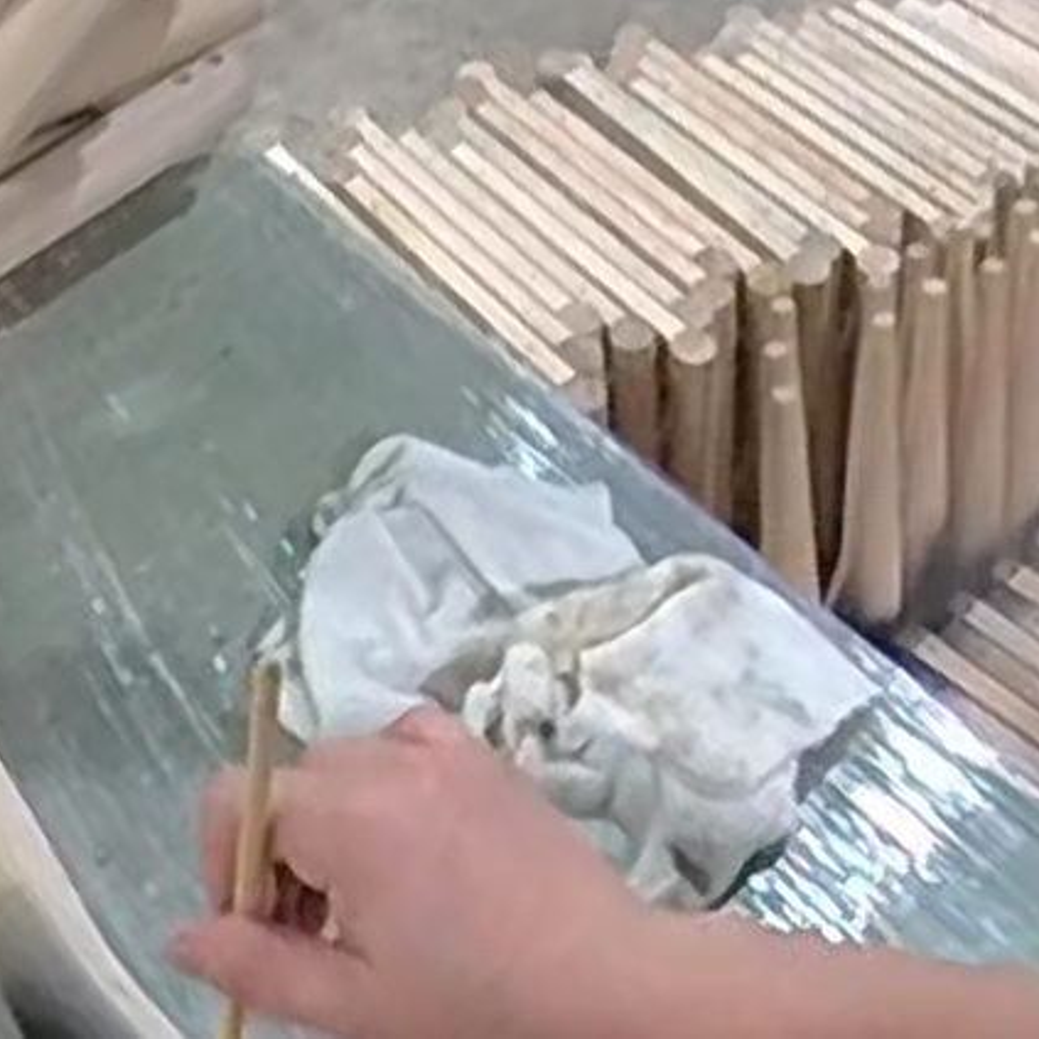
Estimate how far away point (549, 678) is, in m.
0.667
